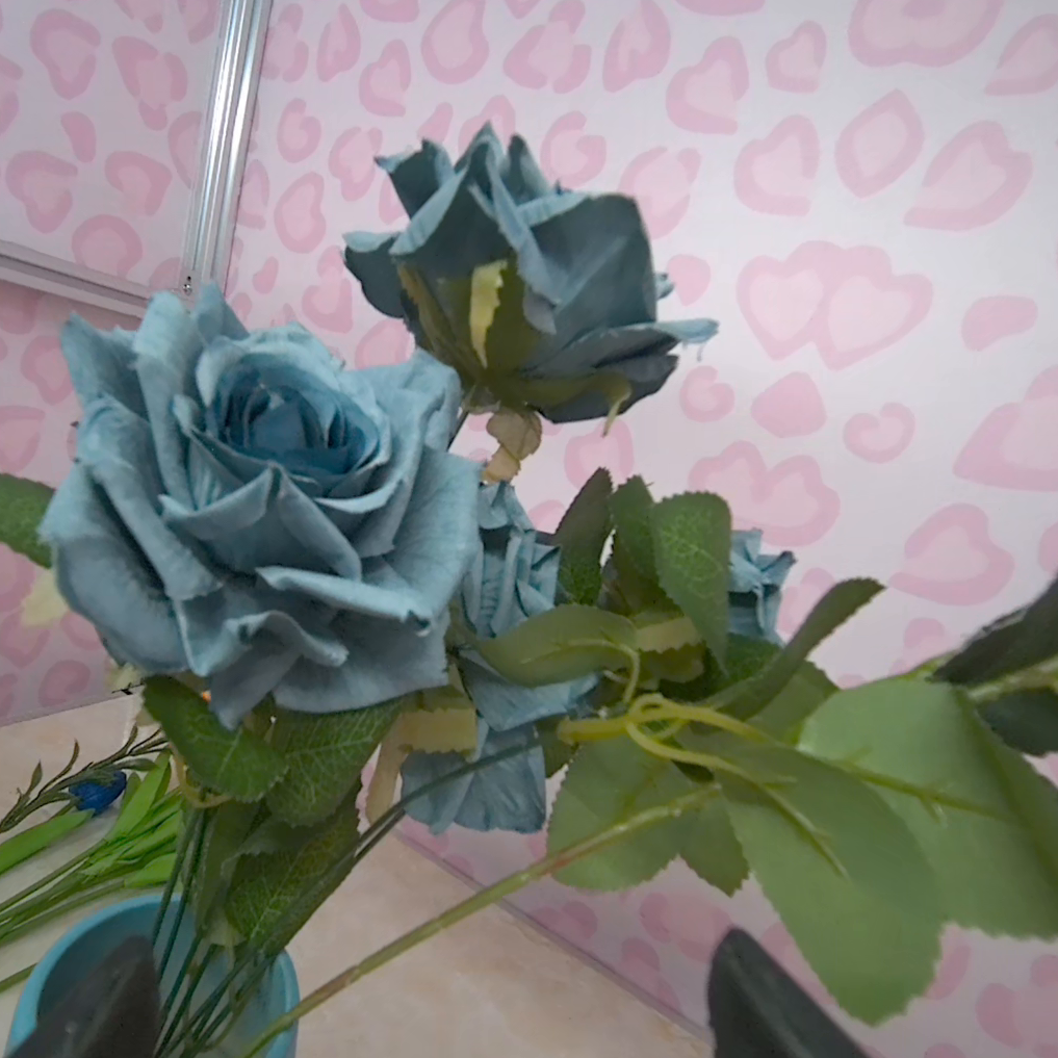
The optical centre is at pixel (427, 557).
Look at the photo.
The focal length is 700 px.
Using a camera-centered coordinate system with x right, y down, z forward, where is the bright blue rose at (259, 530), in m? (-0.030, -0.007, 0.121)
